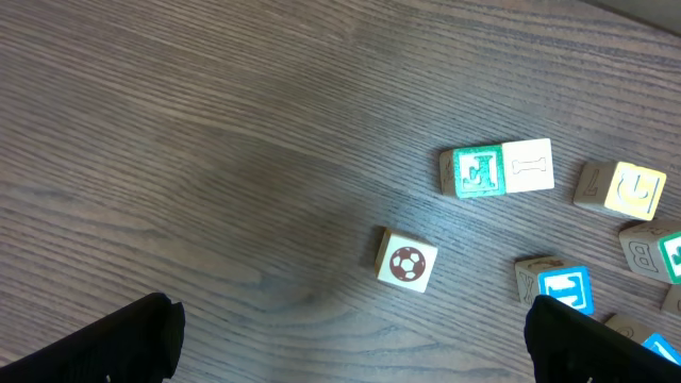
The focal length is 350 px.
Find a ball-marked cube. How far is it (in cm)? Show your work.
Pixel: (405, 260)
Edge pixels: (379, 253), (431, 269)
Apparent size = sqrt((431 - 379)^2 + (269 - 253)^2) = 54 px
True size: about 3.3 cm
Distance = focal length * true size / apparent size = 350 * 3.3 / 54 = 21.4 cm
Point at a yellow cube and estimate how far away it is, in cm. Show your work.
Pixel: (620, 186)
Edge pixels: (613, 214), (626, 163)
Apparent size = sqrt((626 - 613)^2 + (214 - 163)^2) = 53 px
True size: about 3.2 cm
Distance = focal length * true size / apparent size = 350 * 3.2 / 53 = 21.1 cm
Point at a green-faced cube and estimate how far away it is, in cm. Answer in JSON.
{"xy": [651, 240], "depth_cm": 21.3}
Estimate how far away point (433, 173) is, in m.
0.240
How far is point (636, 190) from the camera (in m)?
0.208
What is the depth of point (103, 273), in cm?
24.4
